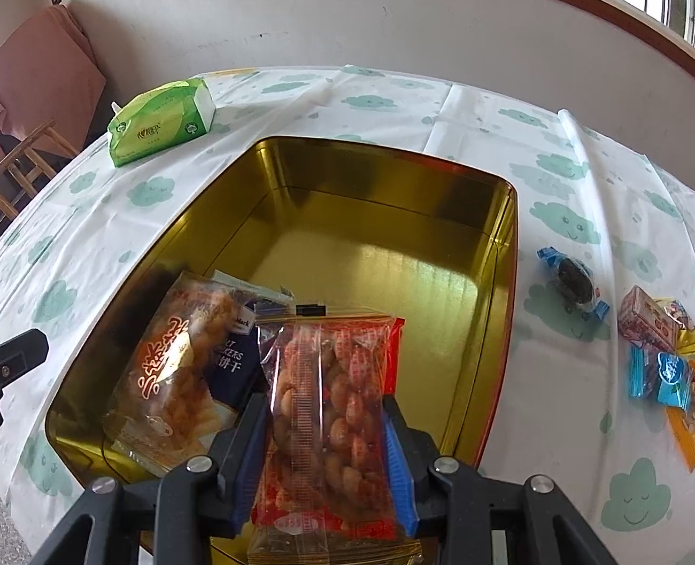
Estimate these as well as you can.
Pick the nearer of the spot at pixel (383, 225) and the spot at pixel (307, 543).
The spot at pixel (307, 543)
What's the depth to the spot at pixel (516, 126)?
Approx. 0.332 metres
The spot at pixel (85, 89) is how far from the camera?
Approx. 1.299 metres
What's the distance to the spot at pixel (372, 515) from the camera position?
Approx. 0.090 metres
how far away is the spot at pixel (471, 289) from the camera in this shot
Approx. 0.191 metres
